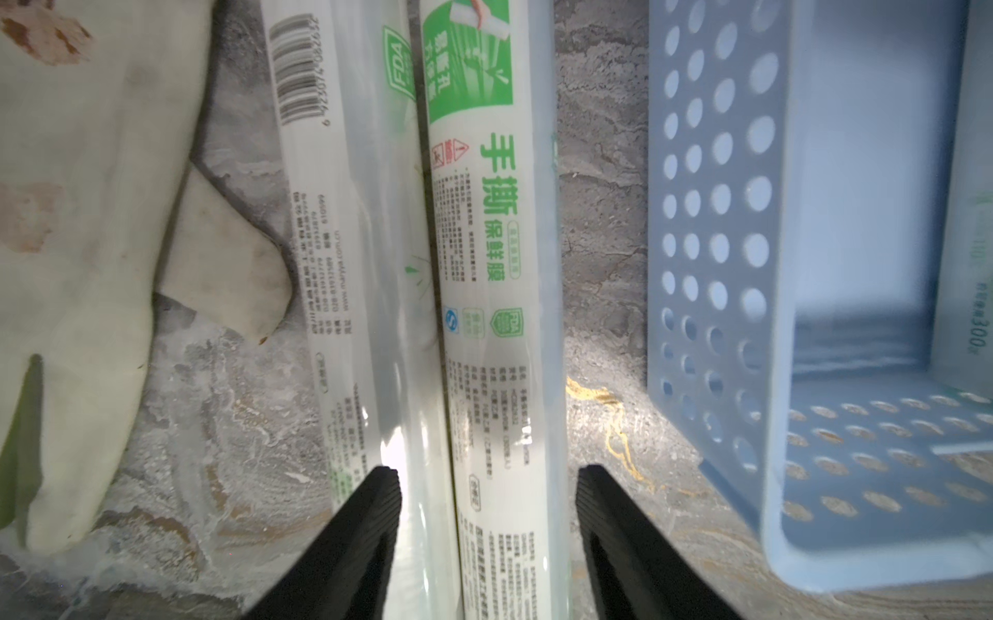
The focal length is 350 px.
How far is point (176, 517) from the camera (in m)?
0.17
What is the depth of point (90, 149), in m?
0.14
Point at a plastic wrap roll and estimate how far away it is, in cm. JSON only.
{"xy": [339, 44], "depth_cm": 10.3}
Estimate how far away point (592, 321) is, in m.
0.17
